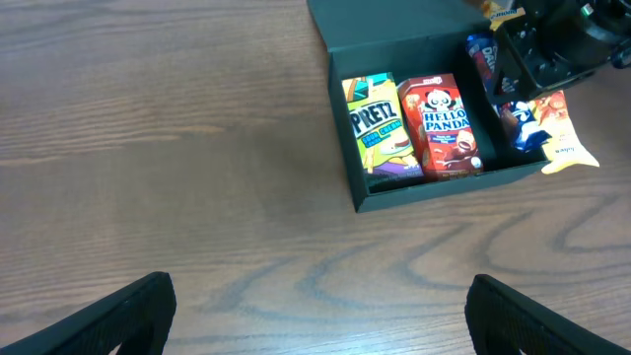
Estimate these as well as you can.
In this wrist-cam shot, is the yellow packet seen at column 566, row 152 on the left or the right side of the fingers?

right

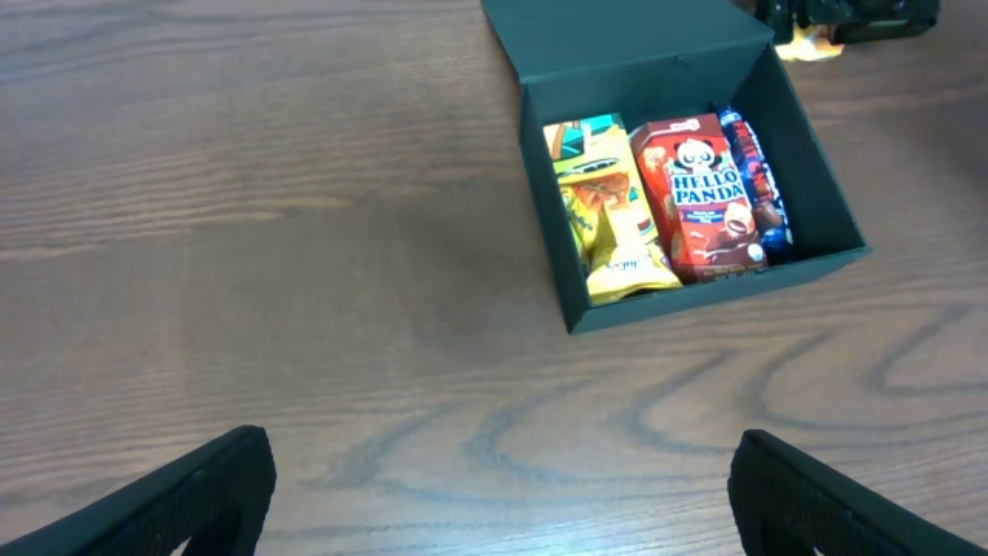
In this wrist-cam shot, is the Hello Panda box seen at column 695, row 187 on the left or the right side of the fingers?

right

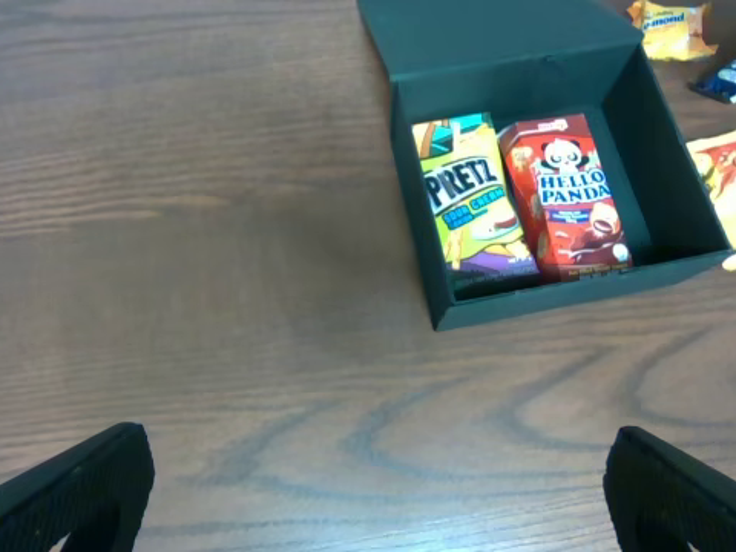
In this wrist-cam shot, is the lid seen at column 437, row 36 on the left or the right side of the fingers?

right

